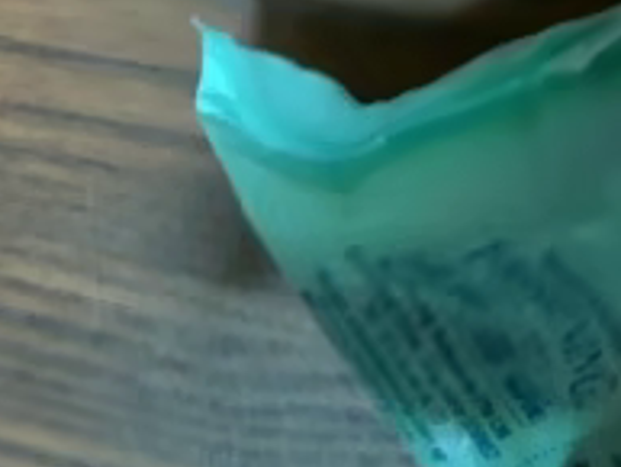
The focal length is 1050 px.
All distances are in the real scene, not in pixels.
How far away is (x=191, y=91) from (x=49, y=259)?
1.07 inches

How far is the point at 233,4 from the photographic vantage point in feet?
0.332

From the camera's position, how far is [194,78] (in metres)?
0.105

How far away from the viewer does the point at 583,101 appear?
9.3 centimetres

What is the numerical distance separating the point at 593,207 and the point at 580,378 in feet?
0.058

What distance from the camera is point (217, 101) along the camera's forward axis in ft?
0.343

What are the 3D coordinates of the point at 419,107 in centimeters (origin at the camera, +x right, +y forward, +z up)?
(1.0, 9.8, 1.2)

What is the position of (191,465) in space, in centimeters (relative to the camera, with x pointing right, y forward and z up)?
(-1.4, 12.7, -2.7)

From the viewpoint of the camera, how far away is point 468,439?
107mm

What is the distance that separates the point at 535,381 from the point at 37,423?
6.1 cm

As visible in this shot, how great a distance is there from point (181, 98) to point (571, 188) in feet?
0.131

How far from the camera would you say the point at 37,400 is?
127 mm

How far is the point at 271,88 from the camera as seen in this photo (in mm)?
102

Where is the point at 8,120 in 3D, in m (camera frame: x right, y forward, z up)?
(-0.032, 0.112, 0.012)

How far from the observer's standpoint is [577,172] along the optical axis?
0.094 m

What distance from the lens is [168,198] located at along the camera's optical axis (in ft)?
0.367
